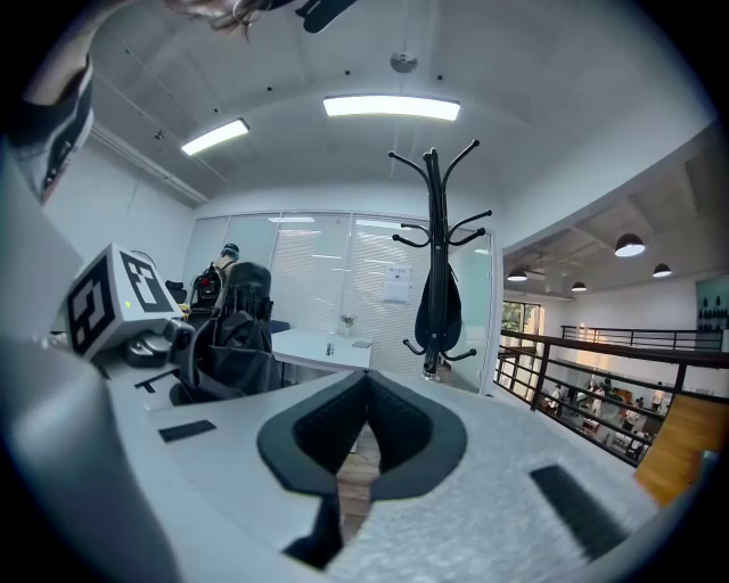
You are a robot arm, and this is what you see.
How far does the camera sit from the surface at (418, 140) (meters)? Roughly is fine.
=> 2.0
Which is the more distant of the surface at (320, 298) and the surface at (456, 326)?
=> surface at (320, 298)
Which is nearer in depth, the surface at (318, 361) or the surface at (303, 205)?
=> surface at (318, 361)
Please tell me the depth of the surface at (416, 200) as seen from the camera. (in meters) Roughly is fine.
=> 2.2
If I'm looking through this camera, how far away is the surface at (399, 198) (meters)? Roughly is fine.
=> 2.3
